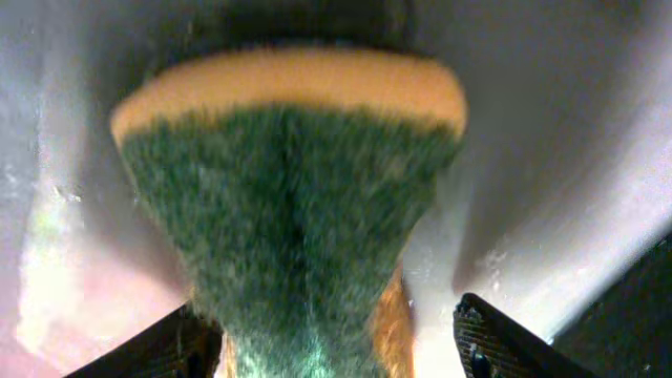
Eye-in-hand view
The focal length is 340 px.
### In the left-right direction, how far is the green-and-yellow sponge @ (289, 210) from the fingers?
Left 0.8 cm

